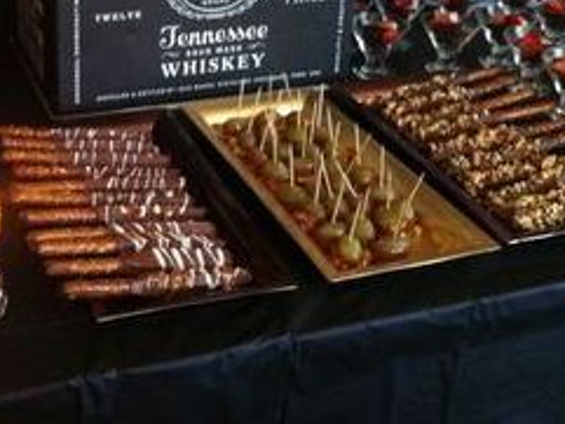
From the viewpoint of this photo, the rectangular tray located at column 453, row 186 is 1.7 metres away.
